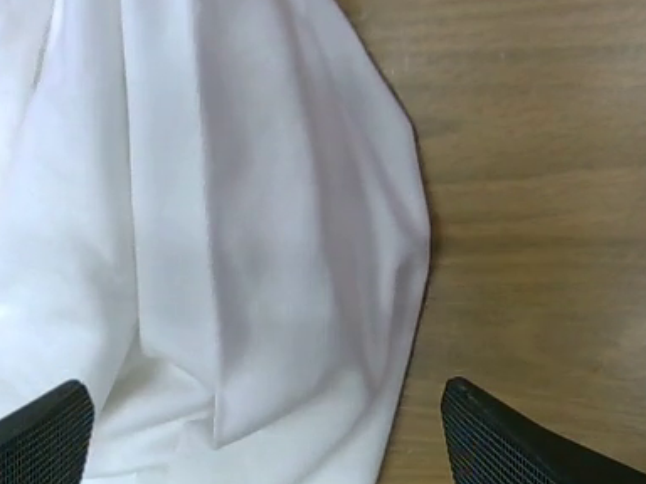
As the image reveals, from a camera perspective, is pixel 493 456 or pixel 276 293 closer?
pixel 493 456

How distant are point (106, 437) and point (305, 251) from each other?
0.392ft

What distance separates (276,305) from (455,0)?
0.102 m

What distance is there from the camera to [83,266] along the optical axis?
19.9 centimetres

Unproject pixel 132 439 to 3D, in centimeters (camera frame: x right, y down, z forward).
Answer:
(-7.2, 7.5, 24.1)

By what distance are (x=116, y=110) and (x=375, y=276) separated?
0.089 meters

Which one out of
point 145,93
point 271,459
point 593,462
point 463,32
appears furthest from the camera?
point 271,459

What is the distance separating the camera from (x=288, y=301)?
191 mm

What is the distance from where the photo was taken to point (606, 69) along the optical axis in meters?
0.190

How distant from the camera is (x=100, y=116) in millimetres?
180

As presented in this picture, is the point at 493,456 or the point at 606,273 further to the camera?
the point at 606,273

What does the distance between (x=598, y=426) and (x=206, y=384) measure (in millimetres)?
126

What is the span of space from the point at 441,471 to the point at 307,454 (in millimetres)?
48

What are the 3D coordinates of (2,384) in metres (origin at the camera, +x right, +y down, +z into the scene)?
(-0.118, 0.052, 0.233)

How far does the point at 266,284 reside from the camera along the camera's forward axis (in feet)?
0.622

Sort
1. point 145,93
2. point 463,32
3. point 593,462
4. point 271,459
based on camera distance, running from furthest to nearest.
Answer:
point 271,459
point 463,32
point 145,93
point 593,462

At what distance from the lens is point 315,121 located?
0.614ft

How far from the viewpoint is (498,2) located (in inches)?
7.70

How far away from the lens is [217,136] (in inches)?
6.84

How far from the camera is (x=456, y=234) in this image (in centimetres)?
21.1

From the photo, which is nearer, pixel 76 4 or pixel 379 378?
pixel 76 4

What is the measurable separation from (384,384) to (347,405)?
16 mm

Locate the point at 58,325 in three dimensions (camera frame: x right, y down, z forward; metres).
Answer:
(-0.088, 0.028, 0.214)
